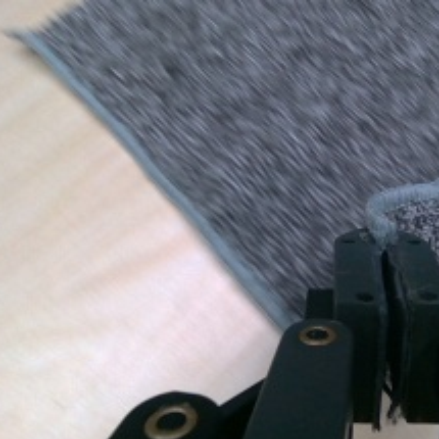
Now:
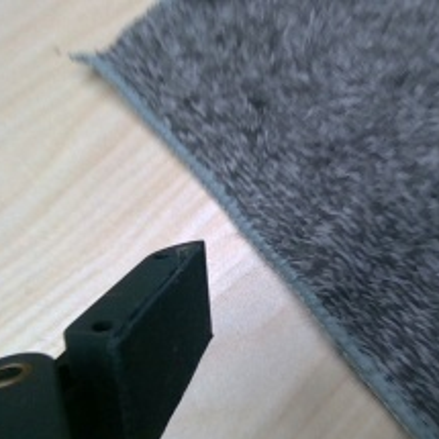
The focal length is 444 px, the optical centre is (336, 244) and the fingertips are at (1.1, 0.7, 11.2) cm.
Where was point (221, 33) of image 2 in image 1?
[148, 18]
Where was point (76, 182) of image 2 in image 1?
[2, 141]
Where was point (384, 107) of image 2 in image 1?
[287, 74]
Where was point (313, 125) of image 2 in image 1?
[222, 88]
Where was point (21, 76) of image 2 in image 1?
out of view
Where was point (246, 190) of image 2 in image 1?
[156, 141]
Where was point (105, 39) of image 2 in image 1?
[40, 22]
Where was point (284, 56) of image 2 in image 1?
[202, 35]
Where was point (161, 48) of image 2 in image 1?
[92, 29]
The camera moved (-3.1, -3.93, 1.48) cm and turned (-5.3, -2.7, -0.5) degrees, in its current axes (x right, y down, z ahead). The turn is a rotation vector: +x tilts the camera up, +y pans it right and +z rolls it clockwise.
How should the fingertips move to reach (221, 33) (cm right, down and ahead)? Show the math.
In image 1: (148, 18)
Lens distortion: small
Without the rotation = (148, 18) rotated by (5.3, 2.7, 0.5) degrees = (165, -33)
Shift in y = -33 - 33 = -66 px
Pixels from centre = -33 - 244 = -277 px
Depth = (focal length × move down - pixels from centre × move ahead) / shift = (444 × (-3.93) - (-277) × 1.48) / (-66) = (-1744.92 - (-409.96)) / (-66) = -1334.96 / (-66) = 20.2 cm
Right of the camera = (x - centre x) × depth / focal length = (221 - 336) × 20.2 / 444 = -5.2 cm
Down from the camera = (y - centre y) × depth / focal length = (33 - 244) × 20.2 / 444 = -9.6 cm
From the fingertips = (right, down, depth) - fingertips = (-5.2, -9.6, 20.2) - (1.1, 0.7, 11.2) = (-6.3, -10.3, 9.0) cm
Between the fingers? no
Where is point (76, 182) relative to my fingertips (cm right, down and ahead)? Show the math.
In image 1: (2, 141)
Lens distortion: small
Without the rotation = (2, 141) rotated by (5.3, 2.7, 0.5) degrees = (27, 98)
Shift in y = 98 - 182 = -84 px
Pixels from centre = 98 - 244 = -146 px
Depth = (focal length × move down - pixels from centre × move ahead) / shift = (444 × (-3.93) - (-146) × 1.48) / (-84) = (-1744.92 - (-216.08)) / (-84) = -1528.84 / (-84) = 18.2 cm
Right of the camera = (x - centre x) × depth / focal length = (76 - 336) × 18.2 / 444 = -10.7 cm
Down from the camera = (y - centre y) × depth / focal length = (182 - 244) × 18.2 / 444 = -2.5 cm
From the fingertips = (right, down, depth) - fingertips = (-10.7, -2.5, 18.2) - (1.1, 0.7, 11.2) = (-11.8, -3.2, 7.0) cm
Between the fingers? no
